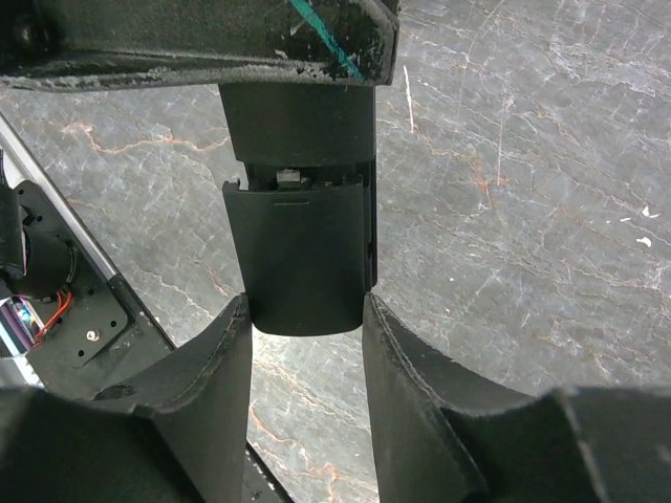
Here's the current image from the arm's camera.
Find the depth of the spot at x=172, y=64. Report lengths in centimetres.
9.2cm

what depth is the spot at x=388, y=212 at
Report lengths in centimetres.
40.4cm

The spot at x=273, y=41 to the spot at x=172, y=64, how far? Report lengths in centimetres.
2.2cm

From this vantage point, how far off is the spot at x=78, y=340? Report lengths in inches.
15.9in

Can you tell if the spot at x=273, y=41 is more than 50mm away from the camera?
yes

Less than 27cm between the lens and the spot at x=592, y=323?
no

